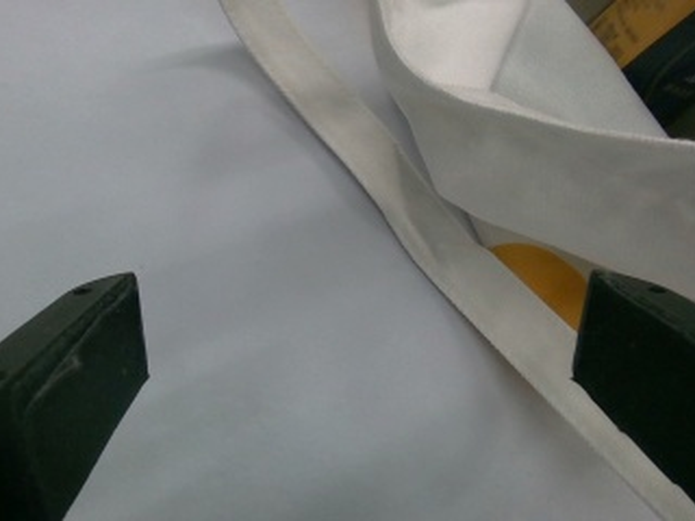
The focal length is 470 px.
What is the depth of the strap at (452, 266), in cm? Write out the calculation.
Actual size ≈ 2.3 cm
Edge pixels: (433, 284), (477, 244)
Apparent size = √((477 − 433)² + (284 − 244)²) = 59 px
Depth = focal length × actual size / apparent size = 470 × 2.3 / 59 = 18.3 cm
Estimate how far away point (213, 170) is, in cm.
18.6
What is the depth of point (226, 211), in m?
0.181
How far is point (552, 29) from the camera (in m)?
0.174
